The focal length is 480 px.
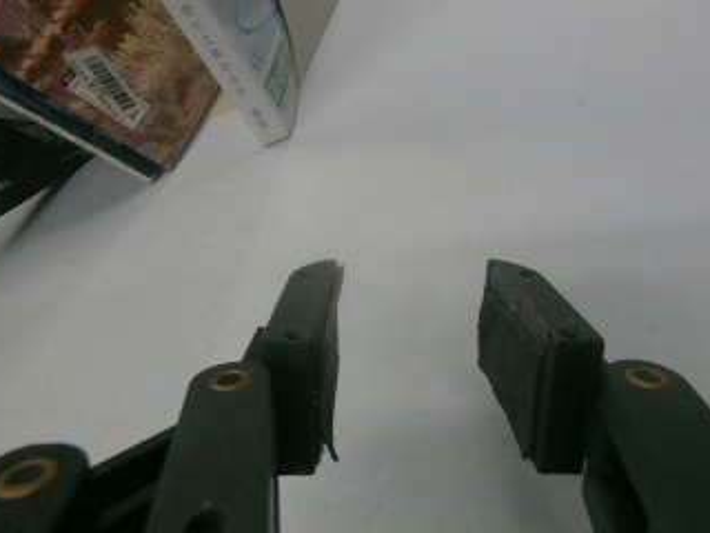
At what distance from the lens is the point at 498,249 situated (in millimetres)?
150

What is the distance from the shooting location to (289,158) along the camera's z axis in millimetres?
232

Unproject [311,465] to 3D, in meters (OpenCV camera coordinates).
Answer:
(-0.007, 0.031, 0.076)

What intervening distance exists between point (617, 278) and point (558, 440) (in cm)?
7.1

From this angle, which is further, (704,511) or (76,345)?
(76,345)

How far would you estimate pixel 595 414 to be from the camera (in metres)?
0.069

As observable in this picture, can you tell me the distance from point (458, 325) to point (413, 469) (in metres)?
0.042

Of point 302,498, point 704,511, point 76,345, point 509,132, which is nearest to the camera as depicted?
point 704,511

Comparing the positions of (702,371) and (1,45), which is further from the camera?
(1,45)

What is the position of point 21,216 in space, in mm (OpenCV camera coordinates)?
(-227, -34, 333)

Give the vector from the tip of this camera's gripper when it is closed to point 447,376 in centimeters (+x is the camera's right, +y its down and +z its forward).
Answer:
(1.3, 2.3, 1.9)

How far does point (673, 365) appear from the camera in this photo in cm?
10.9

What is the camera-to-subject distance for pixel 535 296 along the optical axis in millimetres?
83

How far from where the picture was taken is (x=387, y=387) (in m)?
0.137

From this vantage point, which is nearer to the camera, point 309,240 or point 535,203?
point 535,203

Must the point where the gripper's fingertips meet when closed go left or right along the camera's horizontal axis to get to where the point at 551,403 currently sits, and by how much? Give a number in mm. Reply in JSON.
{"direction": "right", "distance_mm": 18}

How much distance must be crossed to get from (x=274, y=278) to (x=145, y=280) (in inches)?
2.90

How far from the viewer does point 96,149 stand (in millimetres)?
254

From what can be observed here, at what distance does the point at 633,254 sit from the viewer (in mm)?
130

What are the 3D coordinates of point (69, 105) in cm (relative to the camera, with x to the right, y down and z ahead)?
(-14.1, -8.0, 24.2)

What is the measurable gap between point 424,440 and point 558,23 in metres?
0.187

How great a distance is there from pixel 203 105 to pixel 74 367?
168mm

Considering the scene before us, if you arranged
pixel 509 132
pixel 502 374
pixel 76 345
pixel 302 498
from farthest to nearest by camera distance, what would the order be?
1. pixel 76 345
2. pixel 509 132
3. pixel 302 498
4. pixel 502 374

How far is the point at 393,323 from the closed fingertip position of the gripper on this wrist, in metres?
0.039

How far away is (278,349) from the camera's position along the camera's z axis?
73 millimetres

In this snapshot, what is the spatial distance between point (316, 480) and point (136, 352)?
102 mm

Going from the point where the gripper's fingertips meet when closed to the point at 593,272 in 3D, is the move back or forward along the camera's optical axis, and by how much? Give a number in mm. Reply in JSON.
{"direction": "forward", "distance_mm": 20}
